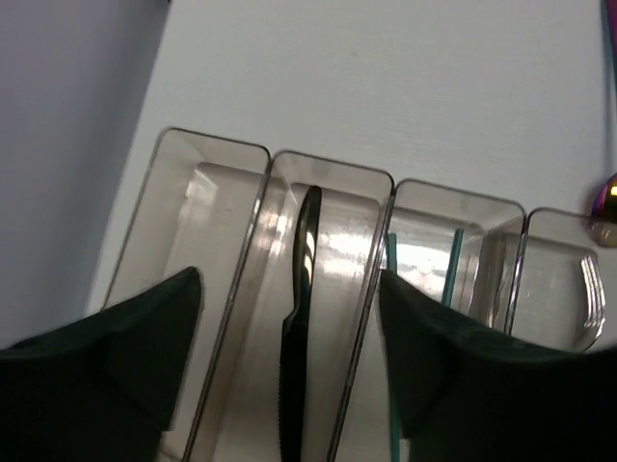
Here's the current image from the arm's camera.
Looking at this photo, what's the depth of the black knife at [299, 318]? ~28 cm
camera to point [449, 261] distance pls ~28 cm
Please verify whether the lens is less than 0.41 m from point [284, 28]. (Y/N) Y
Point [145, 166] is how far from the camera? ~31 cm
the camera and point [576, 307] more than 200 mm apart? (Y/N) Y
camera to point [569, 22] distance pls ~30 cm
